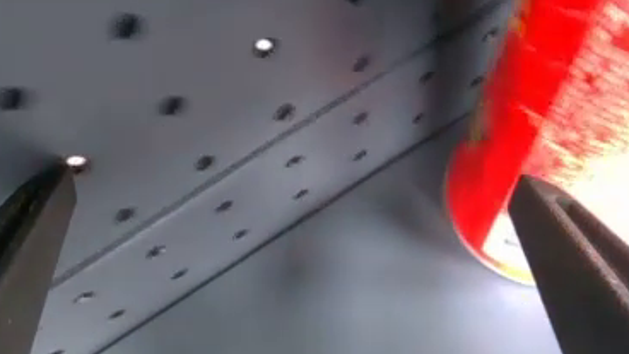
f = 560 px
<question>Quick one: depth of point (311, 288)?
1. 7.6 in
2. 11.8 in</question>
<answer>1</answer>
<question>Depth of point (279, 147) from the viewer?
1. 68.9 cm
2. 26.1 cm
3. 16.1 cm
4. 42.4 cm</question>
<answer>3</answer>
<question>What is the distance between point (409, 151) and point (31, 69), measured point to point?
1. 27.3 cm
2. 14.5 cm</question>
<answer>2</answer>
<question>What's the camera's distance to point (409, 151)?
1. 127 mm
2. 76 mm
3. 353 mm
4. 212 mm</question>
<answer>4</answer>
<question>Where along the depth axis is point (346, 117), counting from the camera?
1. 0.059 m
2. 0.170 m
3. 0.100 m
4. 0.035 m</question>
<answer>2</answer>
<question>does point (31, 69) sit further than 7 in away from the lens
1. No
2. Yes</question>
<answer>1</answer>
